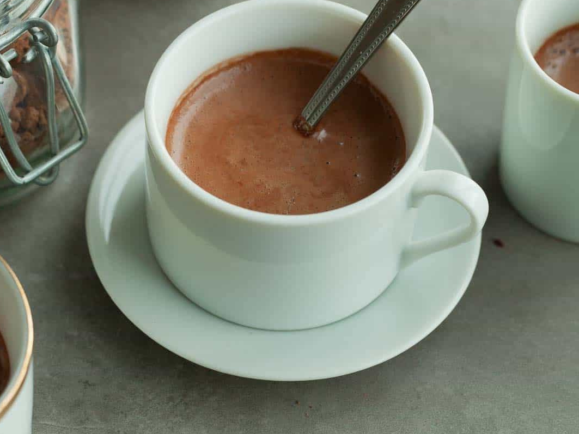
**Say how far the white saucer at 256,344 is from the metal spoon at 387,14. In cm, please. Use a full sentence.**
The direct distance between the white saucer at 256,344 and the metal spoon at 387,14 works out to 11.0 cm.

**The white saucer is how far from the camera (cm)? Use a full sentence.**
The distance between the lens and the white saucer is 49.6 cm.

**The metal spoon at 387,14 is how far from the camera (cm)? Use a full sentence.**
The metal spoon at 387,14 is at a depth of 48.4 cm.

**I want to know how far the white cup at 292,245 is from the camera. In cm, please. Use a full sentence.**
Relative to the camera, the white cup at 292,245 sits at a depth of 46.1 cm.

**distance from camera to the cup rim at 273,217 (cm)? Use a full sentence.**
From where the picture was taken, the cup rim at 273,217 is about 45.6 cm away.

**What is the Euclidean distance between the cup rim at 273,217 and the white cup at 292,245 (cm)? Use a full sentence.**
distance from the cup rim at 273,217 to the white cup at 292,245 is roughly 1.1 cm

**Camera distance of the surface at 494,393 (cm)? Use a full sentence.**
The camera sees the surface at 494,393 at a depth of 52.3 cm.

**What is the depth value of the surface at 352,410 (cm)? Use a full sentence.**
The distance from the camera to the surface at 352,410 is 51.6 cm.

